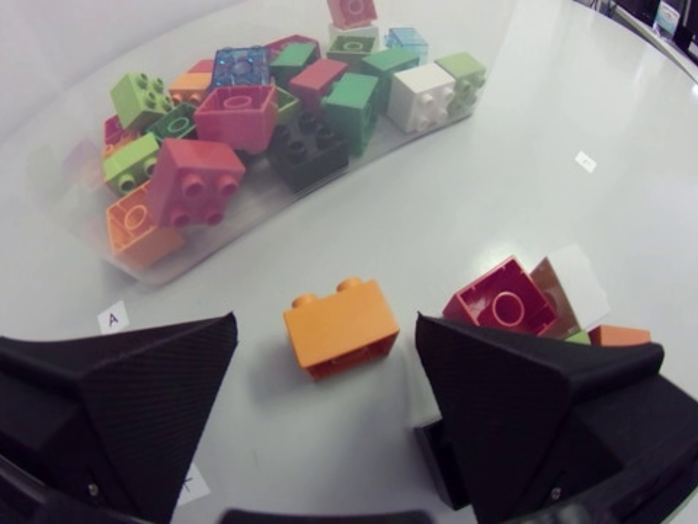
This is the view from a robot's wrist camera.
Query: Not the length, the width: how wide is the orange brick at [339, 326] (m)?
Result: ~0.032 metres
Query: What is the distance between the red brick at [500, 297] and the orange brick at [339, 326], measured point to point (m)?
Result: ~0.060 metres
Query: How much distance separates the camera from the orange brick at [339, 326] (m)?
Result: ~0.096 metres
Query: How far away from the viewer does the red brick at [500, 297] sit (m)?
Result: ~0.105 metres
